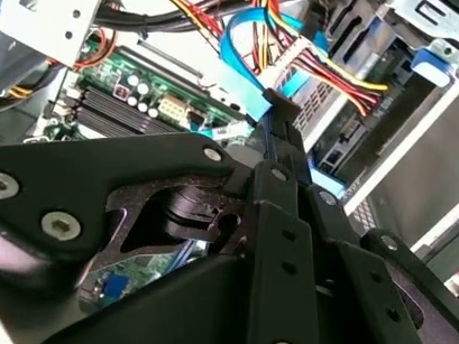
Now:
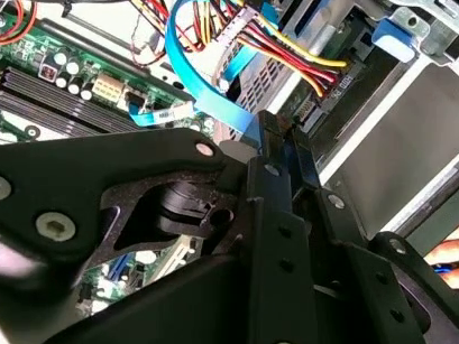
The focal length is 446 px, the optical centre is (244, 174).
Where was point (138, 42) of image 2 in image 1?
[202, 67]
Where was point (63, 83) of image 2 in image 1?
[134, 102]
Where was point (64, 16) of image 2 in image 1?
[139, 43]
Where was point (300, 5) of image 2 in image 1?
[348, 35]
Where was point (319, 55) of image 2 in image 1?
[364, 79]
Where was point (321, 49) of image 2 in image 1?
[366, 74]
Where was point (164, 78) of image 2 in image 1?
[222, 100]
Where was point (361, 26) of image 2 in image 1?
[402, 54]
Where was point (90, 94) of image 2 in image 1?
[156, 112]
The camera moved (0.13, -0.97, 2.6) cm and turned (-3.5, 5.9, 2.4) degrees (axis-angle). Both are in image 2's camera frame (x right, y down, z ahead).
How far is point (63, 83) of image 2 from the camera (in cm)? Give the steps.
Match in image 1: (134, 102)
Lens distortion: small
Without the rotation = (134, 102) rotated by (3.5, -5.9, -2.4) degrees = (79, 77)
Disparity in x = 79 - 63 = 16 px
Pixels from centre = 79 - 244 = -165 px
Depth = (focal length × move right - pixels from centre × move ahead) / disparity = (446 × 0.13 - (-165) × 2.6) / 16 = (57.98 - (-429)) / 16 = 486.98 / 16 = 30.4 cm
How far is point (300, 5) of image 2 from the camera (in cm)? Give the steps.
Match in image 1: (348, 35)
Lens distortion: small
Without the rotation = (348, 35) rotated by (3.5, -5.9, -2.4) degrees = (296, 4)
Disparity in x = 296 - 300 = -4 px, too small to triangulate
Estimated depth ≈ 22.1 cm
